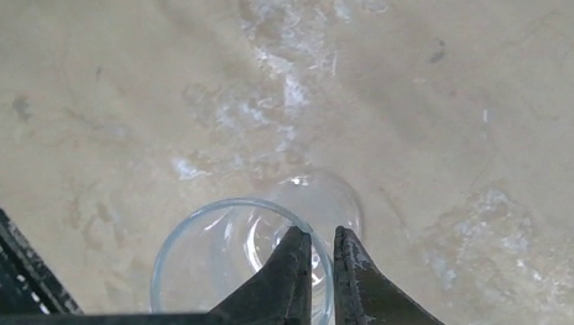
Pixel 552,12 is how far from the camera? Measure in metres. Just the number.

0.353

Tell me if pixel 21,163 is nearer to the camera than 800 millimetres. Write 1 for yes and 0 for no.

1

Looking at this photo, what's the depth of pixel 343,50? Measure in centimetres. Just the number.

39.3

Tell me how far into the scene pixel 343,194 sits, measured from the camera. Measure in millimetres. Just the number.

388

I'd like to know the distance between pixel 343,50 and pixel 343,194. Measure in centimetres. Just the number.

10.6

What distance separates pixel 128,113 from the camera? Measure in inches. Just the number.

17.4

